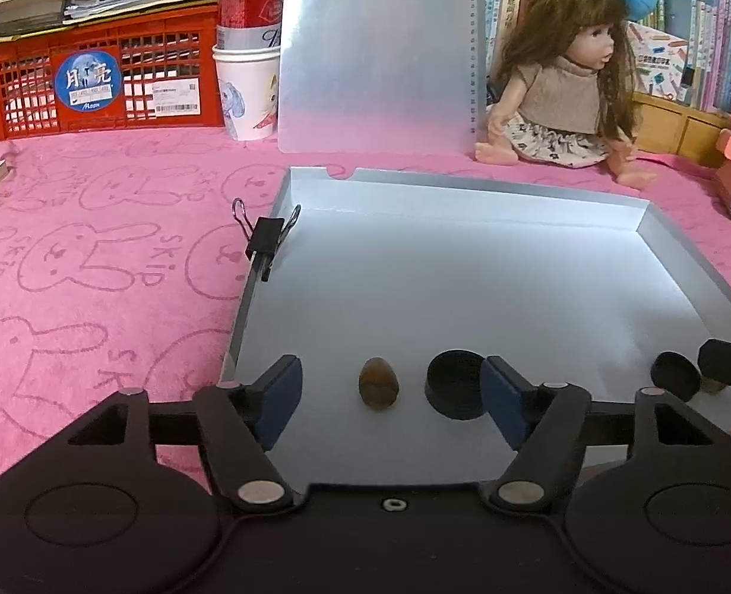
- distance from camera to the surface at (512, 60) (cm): 41.7
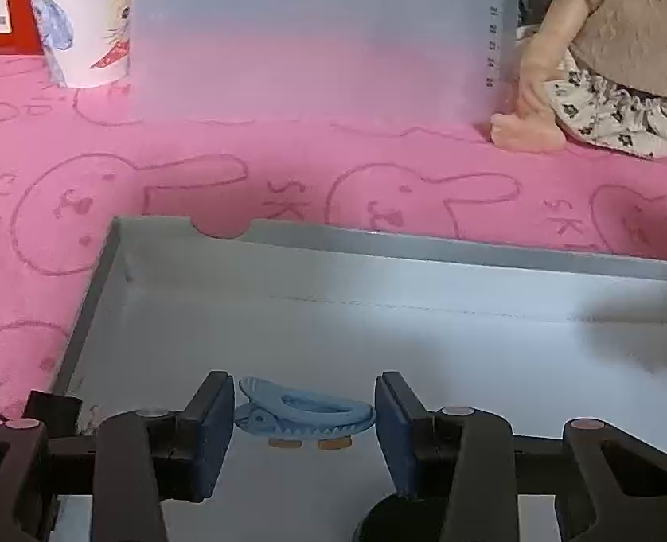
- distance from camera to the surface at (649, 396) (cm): 20.7
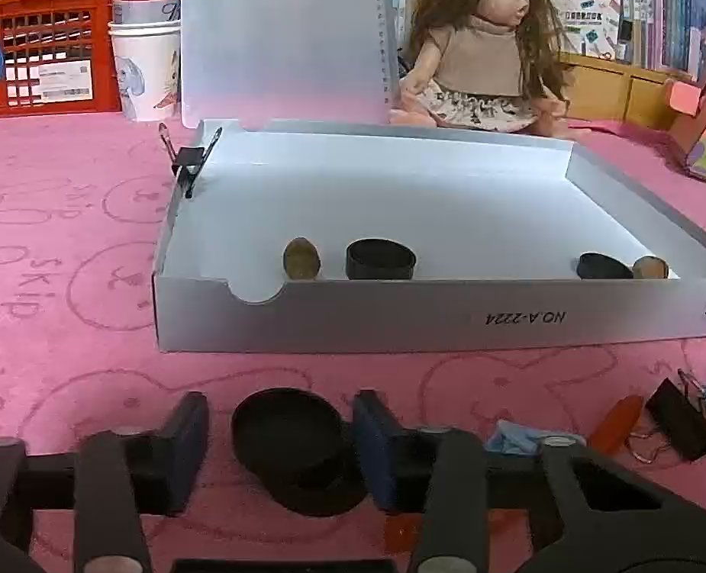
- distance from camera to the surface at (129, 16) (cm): 45.4
